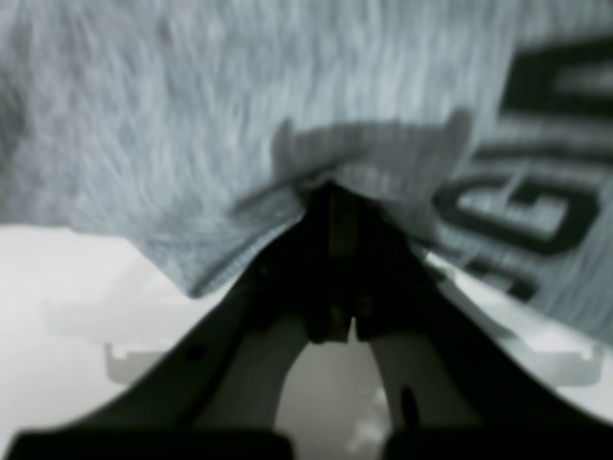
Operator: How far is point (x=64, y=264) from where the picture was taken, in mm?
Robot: ~130 mm
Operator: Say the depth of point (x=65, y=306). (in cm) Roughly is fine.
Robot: ~13 cm
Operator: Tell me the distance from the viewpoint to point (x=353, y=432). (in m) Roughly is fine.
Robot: ~0.11 m
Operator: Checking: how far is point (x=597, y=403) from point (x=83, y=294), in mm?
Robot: ~192 mm
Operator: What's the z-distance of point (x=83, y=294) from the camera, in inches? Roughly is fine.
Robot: ~5 in
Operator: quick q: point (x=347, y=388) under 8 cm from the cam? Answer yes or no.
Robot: No
